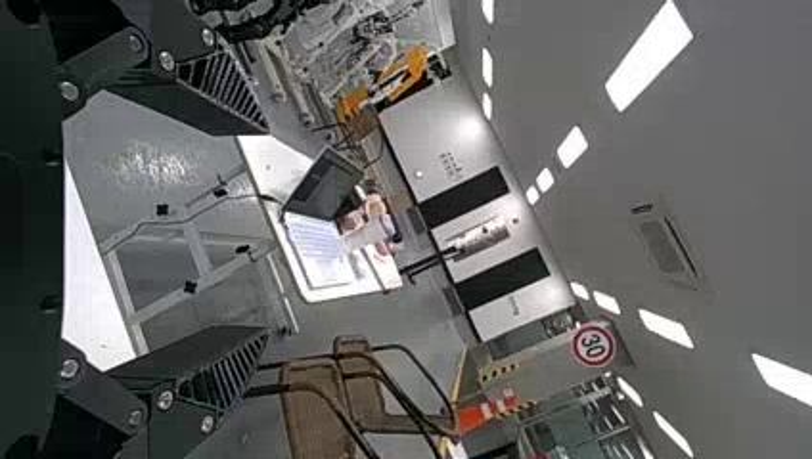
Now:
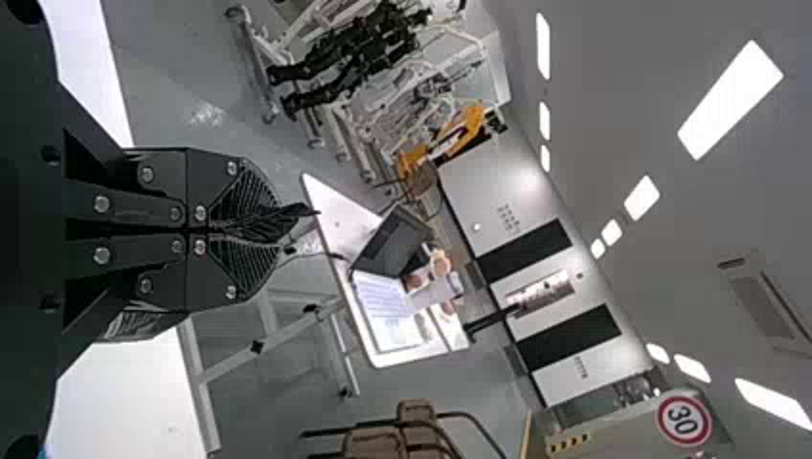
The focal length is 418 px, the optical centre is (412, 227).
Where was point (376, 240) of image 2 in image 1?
[307, 182]
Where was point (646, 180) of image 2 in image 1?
[576, 130]
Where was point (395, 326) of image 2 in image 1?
[328, 264]
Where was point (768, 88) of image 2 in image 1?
[682, 47]
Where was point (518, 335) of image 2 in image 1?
[456, 277]
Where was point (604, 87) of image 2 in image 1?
[543, 35]
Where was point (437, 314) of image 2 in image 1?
[371, 255]
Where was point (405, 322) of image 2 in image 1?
[338, 261]
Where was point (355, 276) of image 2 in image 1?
[286, 217]
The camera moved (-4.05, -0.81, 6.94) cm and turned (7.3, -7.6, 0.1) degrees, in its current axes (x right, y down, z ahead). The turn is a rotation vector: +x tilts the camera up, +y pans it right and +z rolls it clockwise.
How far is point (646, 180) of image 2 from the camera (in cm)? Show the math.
Same point in image 1: (576, 130)
Lens distortion: small
Without the rotation = (576, 130) rotated by (-7.3, 7.6, -0.1) degrees = (639, 180)
Disparity in x = 639 - 646 = -7 px, too small to triangulate
Depth ≈ 451.9 cm
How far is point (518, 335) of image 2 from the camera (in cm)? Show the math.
Same point in image 1: (456, 277)
Lens distortion: small
Without the rotation = (456, 277) rotated by (-7.3, 7.6, -0.1) degrees = (515, 334)
Disparity in x = 515 - 518 = -3 px, too small to triangulate
Depth ≈ 944.7 cm
